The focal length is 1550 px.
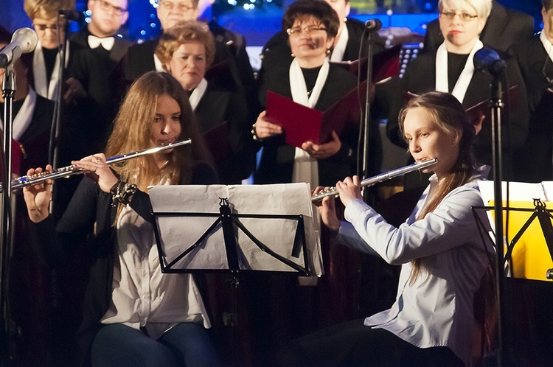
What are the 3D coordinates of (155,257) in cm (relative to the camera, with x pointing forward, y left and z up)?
(587, 46, -28)

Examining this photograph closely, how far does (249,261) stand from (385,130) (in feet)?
6.36

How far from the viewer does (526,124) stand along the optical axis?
6836 millimetres

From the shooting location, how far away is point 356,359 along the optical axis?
5293 mm

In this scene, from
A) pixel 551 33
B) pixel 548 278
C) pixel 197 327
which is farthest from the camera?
pixel 551 33

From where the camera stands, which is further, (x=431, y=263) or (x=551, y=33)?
(x=551, y=33)

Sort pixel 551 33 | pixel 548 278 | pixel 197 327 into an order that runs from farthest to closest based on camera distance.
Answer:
pixel 551 33, pixel 197 327, pixel 548 278

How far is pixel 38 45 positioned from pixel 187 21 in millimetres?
851

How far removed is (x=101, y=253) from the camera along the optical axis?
5.80m

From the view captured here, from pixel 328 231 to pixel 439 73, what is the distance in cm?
88

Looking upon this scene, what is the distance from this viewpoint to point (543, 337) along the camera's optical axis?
21.3 feet

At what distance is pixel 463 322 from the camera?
5285 mm

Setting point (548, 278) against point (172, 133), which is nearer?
point (548, 278)

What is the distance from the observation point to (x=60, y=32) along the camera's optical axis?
7.49 meters

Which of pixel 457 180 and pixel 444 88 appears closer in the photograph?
pixel 457 180

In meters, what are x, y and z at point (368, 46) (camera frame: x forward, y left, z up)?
(7.21, -0.43, 0.64)

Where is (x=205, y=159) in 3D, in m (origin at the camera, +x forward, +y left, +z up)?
(6.36, 0.29, 0.10)

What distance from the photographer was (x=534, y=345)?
6.47m

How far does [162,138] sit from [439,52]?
1.53m

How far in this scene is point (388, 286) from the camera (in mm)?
7055

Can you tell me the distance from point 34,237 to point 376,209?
159 centimetres

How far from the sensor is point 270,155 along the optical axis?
7273 millimetres

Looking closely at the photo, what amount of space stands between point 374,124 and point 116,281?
1.85 m
